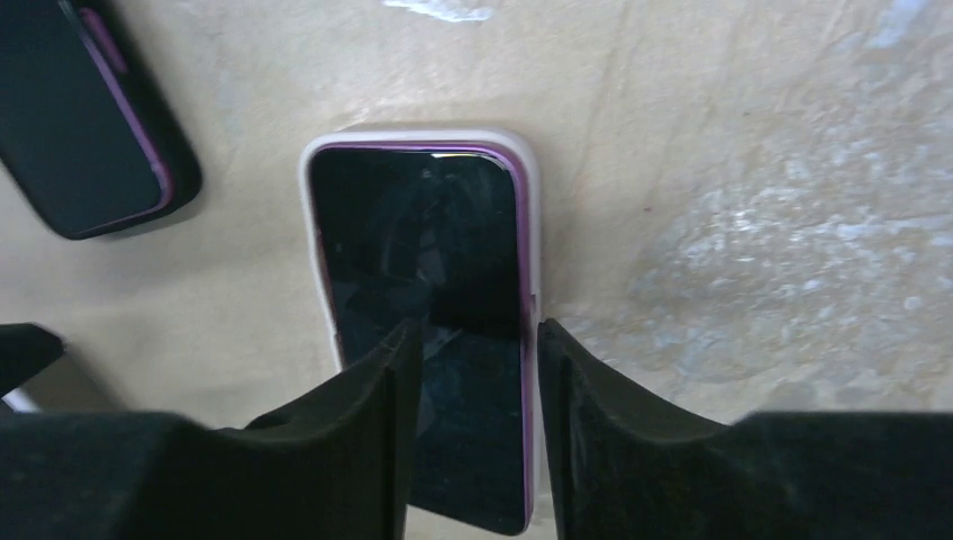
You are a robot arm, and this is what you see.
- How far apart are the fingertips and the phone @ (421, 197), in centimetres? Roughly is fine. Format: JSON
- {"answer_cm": 4}
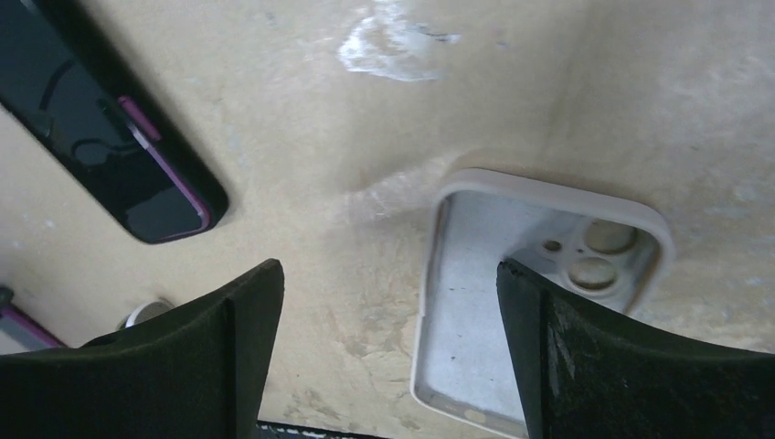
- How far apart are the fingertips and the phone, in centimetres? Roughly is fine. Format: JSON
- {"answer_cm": 14}
